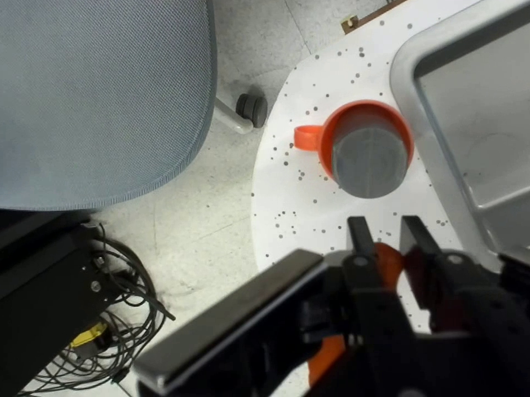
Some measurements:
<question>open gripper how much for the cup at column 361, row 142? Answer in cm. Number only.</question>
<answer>5.8</answer>
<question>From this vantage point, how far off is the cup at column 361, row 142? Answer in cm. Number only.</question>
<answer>21.6</answer>
